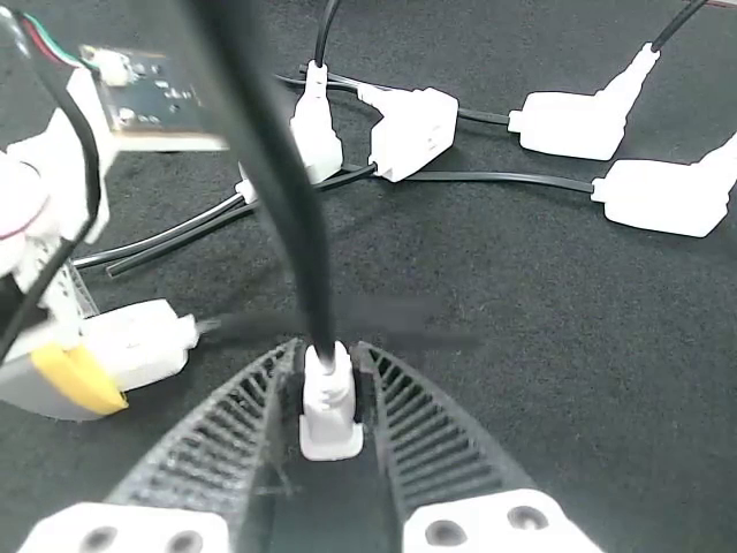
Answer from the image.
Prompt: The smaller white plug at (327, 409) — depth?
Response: 11.9 centimeters

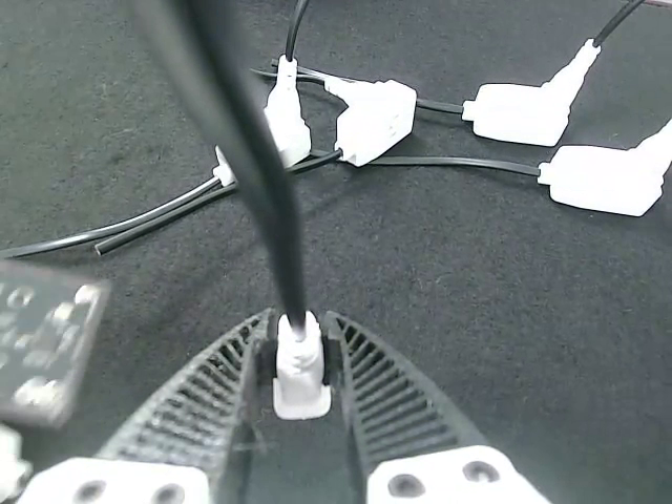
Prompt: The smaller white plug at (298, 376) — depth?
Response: 11.8 centimeters

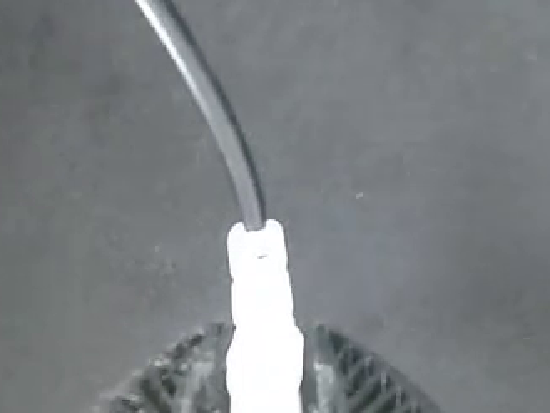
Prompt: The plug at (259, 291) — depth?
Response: 11.9 centimeters

